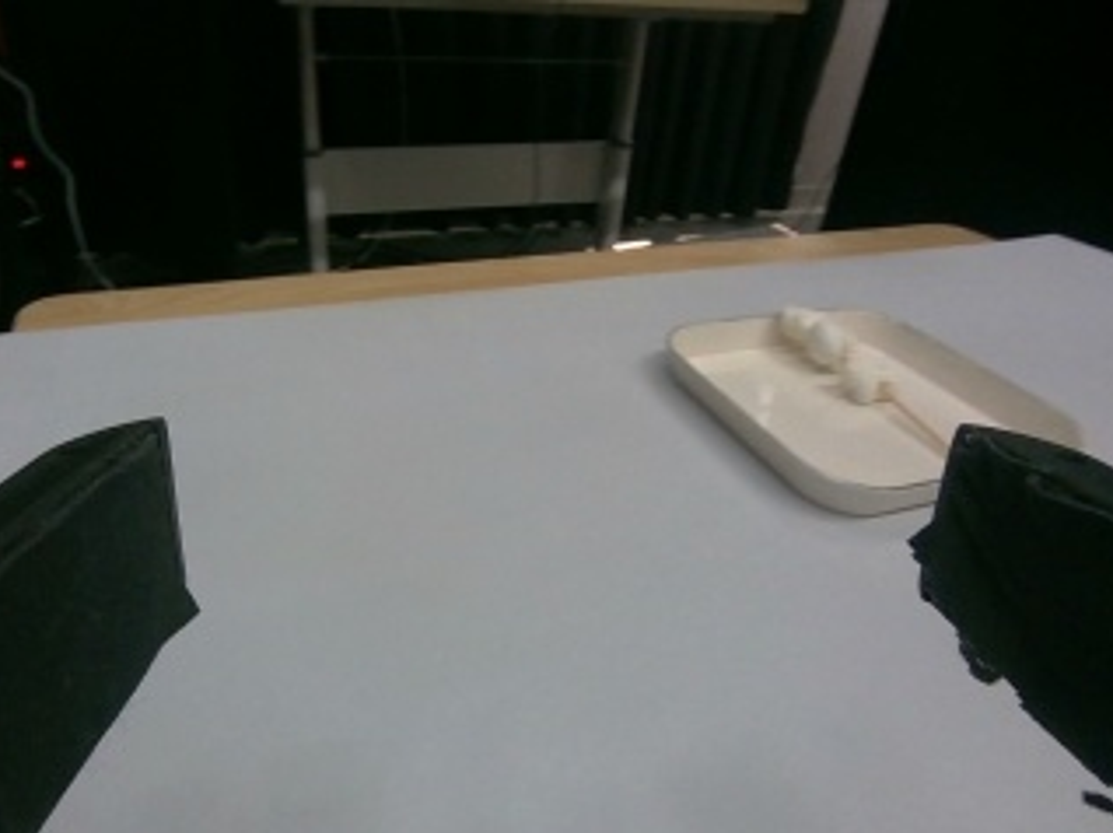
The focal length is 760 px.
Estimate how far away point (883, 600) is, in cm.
26.8
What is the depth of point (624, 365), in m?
0.41
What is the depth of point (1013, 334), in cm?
46.6
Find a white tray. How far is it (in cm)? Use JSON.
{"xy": [859, 456], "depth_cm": 34.1}
